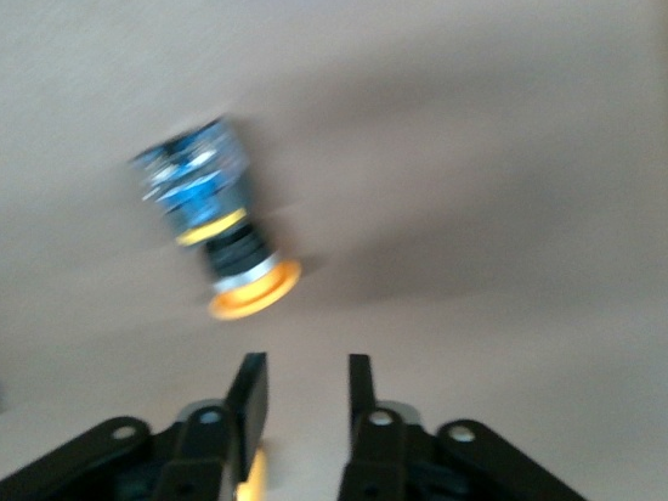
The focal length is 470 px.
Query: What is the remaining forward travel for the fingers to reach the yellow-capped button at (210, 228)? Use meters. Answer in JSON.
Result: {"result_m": 0.044}
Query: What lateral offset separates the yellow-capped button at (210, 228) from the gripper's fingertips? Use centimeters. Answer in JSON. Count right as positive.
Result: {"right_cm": -4.5}
